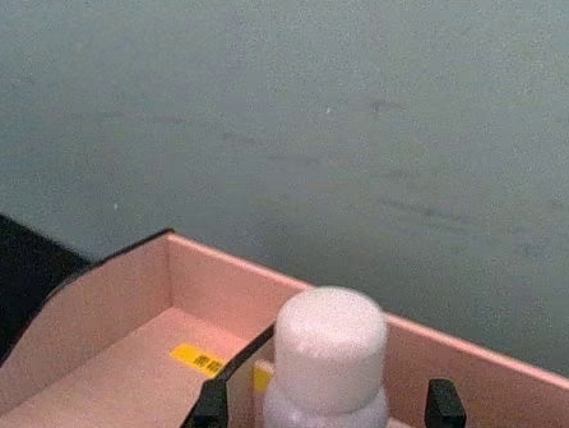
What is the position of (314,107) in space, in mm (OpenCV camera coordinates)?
(20, -68, 327)

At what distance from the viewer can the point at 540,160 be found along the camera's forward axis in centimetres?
25.4

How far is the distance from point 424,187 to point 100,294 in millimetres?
198

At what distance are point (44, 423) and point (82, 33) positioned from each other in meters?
0.329

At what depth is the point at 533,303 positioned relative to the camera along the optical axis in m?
0.281

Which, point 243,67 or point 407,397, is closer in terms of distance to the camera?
point 407,397

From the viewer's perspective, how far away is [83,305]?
28.0cm

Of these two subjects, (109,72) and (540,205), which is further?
(109,72)

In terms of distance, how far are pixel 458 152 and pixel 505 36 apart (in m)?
0.064

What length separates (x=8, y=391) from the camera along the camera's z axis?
25.3 cm

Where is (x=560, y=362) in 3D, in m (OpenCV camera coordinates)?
(0.162, 0.087, 0.282)

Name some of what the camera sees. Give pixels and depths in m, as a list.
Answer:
- bottle (323, 364): 0.144 m

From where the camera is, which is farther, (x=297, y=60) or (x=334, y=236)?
(x=334, y=236)

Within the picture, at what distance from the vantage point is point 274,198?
1.226 ft

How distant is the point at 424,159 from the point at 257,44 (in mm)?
135

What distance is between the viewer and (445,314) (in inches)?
12.56

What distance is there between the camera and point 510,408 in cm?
22.0

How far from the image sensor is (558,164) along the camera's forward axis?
25.0cm
